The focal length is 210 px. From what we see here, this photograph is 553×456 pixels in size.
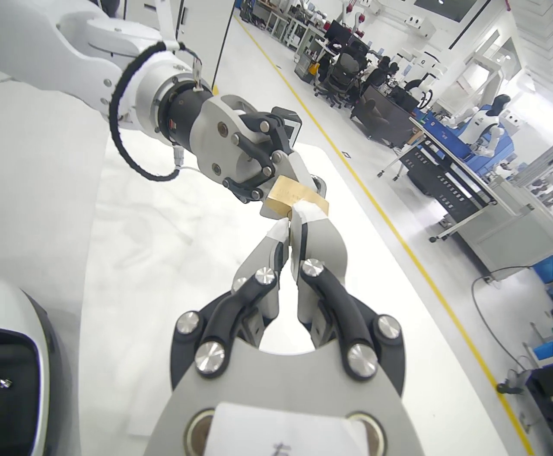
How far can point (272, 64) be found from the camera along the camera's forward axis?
151.72 inches

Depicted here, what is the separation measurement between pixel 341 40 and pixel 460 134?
270.9 centimetres

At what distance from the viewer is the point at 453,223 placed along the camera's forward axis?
8.371ft

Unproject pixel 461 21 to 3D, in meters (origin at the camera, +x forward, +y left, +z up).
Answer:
(4.530, -4.566, 4.972)

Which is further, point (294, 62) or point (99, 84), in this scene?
point (294, 62)

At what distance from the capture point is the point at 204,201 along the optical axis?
0.38 m

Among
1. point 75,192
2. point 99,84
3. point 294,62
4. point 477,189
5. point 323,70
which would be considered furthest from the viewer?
point 294,62

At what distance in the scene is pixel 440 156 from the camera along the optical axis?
2.44 metres

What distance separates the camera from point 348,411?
0.05 meters

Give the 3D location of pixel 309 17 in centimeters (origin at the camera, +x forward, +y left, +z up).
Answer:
(438.6, -68.7, 457.3)

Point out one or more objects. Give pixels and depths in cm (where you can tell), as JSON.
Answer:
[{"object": "thin flat key", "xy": [290, 233]}, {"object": "padlock", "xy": [288, 194], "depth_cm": 15.6}]

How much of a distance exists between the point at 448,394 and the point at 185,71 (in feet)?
2.06

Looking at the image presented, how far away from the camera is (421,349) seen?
384 mm

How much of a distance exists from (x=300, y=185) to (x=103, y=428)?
0.29 meters

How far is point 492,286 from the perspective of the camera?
7.346ft

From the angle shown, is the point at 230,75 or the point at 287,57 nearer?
the point at 230,75

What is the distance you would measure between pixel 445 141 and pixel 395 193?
2.574ft

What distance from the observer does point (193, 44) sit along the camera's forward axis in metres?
1.56
